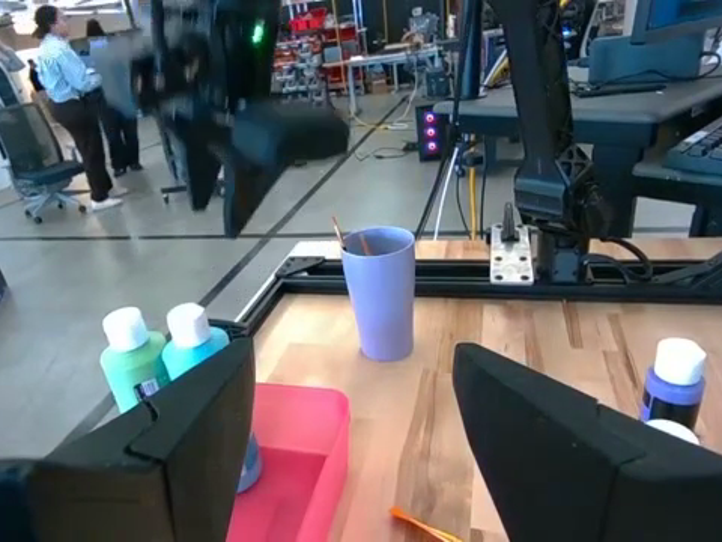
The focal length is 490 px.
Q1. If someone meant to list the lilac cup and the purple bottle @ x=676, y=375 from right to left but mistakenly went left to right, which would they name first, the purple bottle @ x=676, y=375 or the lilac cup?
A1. The lilac cup

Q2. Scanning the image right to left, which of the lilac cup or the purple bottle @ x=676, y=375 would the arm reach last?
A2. The lilac cup

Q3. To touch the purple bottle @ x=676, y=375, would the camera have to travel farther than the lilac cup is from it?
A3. No

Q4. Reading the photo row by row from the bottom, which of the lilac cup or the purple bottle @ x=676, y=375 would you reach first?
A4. The purple bottle

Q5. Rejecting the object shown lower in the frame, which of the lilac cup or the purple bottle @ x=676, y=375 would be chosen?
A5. The lilac cup

